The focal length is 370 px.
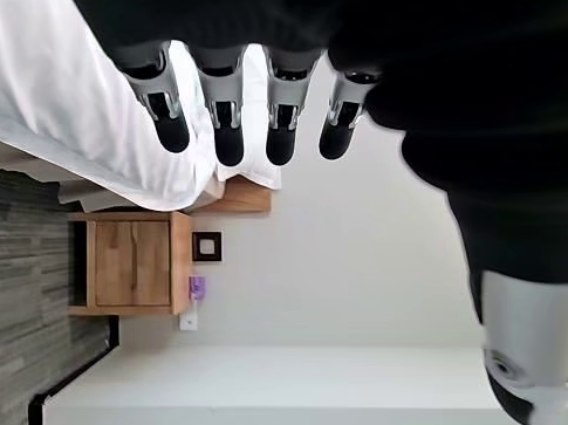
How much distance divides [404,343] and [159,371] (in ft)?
3.376

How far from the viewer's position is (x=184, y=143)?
7.02 inches

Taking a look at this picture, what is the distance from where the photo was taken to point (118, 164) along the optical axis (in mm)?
631

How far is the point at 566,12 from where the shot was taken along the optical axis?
0.073m

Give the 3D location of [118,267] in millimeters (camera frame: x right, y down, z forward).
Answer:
(-610, 204, 1341)

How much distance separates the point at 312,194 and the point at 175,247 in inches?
25.67

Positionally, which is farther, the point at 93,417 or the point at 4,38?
the point at 93,417

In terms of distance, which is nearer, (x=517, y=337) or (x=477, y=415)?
(x=517, y=337)

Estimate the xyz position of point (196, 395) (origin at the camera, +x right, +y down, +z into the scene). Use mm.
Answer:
(-281, 584, 1133)

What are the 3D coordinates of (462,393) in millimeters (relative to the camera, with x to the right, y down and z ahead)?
(561, 572, 1124)

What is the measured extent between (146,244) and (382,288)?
101.0 centimetres

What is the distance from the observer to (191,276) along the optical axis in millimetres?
1572

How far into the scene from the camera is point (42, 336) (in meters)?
1.172

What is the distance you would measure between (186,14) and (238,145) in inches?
4.19

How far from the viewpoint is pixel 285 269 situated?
163.7cm

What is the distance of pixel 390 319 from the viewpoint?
1.602m

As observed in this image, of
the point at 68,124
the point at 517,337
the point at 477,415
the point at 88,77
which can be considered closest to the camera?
the point at 517,337

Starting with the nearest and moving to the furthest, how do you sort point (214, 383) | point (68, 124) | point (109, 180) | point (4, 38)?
point (4, 38)
point (68, 124)
point (109, 180)
point (214, 383)

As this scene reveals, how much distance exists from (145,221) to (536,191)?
4.535 ft

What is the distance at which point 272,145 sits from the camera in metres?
0.195

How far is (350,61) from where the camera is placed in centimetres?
8.6

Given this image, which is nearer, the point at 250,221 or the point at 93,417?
the point at 93,417

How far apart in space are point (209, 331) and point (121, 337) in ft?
1.300
